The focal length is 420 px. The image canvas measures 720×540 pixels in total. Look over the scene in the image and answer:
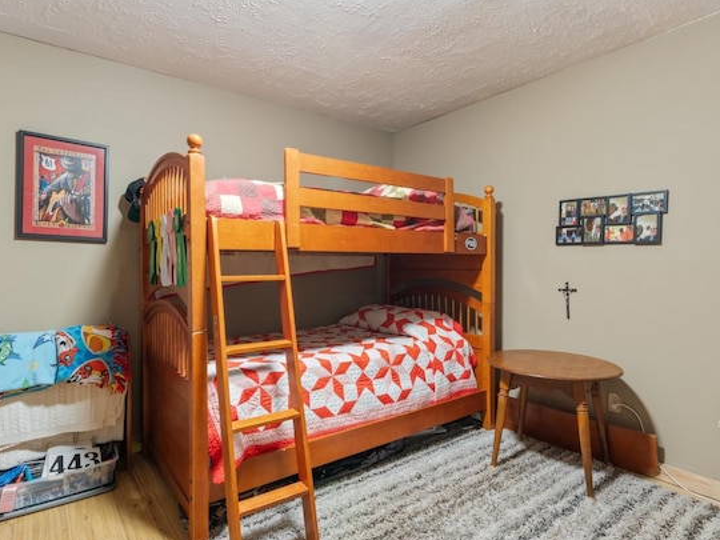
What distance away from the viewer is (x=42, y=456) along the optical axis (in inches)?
79.0

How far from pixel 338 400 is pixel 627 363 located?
5.53 feet

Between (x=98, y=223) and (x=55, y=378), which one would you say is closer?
(x=55, y=378)

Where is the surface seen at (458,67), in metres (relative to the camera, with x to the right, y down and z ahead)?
(0.61, -1.27, 2.66)

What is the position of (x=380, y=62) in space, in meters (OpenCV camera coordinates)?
(0.12, -1.26, 2.56)

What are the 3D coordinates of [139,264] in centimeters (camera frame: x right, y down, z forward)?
(-139, -3, 257)

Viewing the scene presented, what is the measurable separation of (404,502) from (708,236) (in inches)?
78.9

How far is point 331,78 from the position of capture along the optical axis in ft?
9.10

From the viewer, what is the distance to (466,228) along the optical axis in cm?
283

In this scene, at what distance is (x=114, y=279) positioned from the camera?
250cm

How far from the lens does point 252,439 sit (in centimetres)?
182

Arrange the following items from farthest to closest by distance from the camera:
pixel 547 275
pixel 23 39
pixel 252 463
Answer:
pixel 547 275, pixel 23 39, pixel 252 463

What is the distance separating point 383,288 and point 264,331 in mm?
1215

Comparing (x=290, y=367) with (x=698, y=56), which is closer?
(x=290, y=367)

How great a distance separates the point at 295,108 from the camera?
3.30m

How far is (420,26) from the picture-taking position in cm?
218

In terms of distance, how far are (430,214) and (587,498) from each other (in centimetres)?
165

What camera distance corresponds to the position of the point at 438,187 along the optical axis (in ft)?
8.51

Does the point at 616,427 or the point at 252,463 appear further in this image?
the point at 616,427

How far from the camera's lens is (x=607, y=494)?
2.16 m

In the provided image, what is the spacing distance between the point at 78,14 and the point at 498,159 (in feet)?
8.81

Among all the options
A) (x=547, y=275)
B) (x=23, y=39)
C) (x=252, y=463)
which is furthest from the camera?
(x=547, y=275)

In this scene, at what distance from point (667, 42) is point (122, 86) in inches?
122
